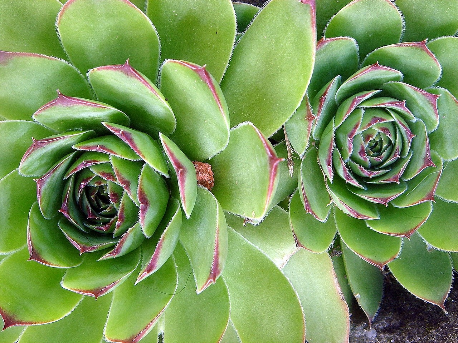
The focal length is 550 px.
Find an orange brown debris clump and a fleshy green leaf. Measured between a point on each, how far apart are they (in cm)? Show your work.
Orange brown debris clump: at (204, 174), depth: about 15.2 cm
Fleshy green leaf: at (205, 238), depth: about 14.2 cm
Offset in the image plane: about 1.6 cm
Depth offset = 15.2 - 14.2 = 1.0 cm
Total distance = sqrt(offset in the image plane^2 + depth offset^2) = sqrt(1.6^2 + 1.0^2) = 1.9 cm
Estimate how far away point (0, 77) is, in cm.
14.5
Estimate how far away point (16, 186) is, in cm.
14.9
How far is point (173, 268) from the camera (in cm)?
15.4
